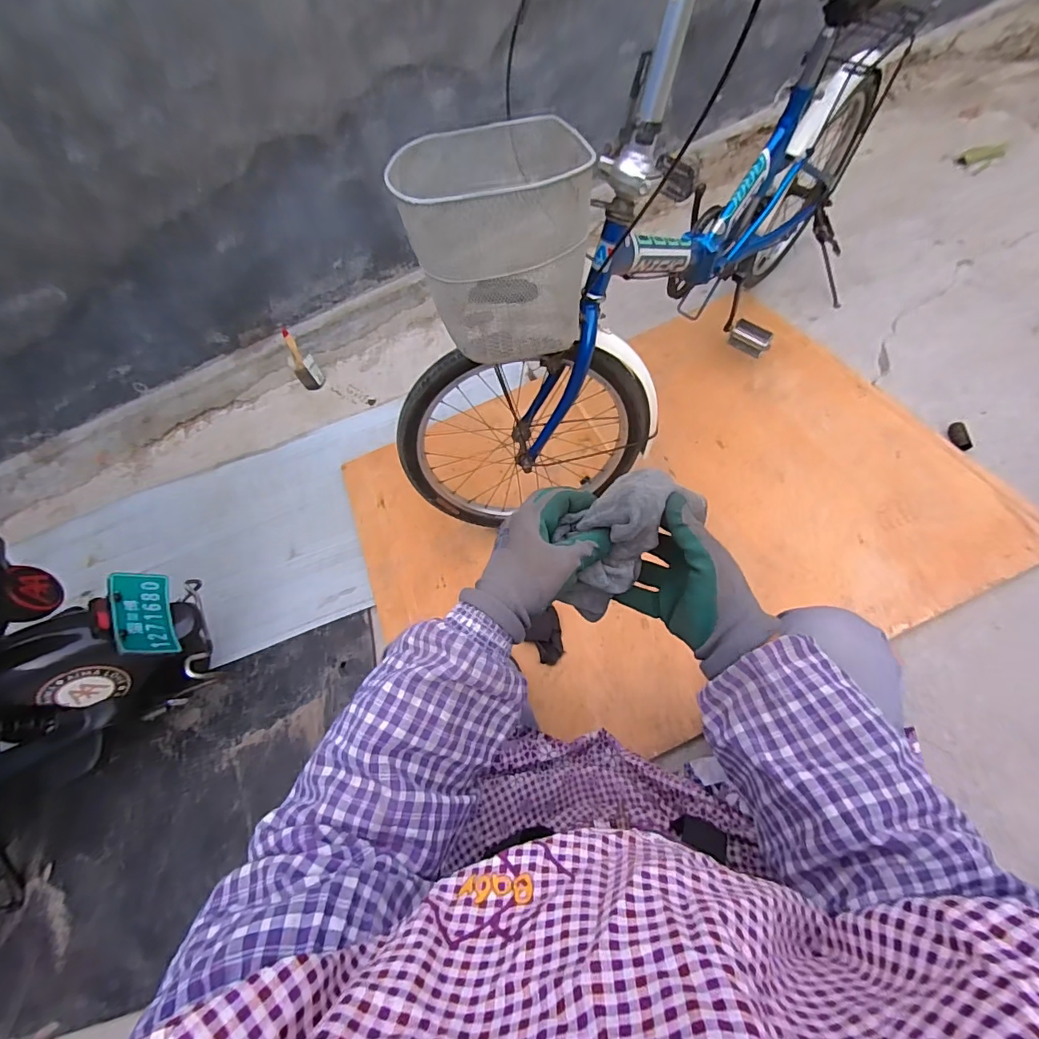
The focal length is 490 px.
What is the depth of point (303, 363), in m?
1.531
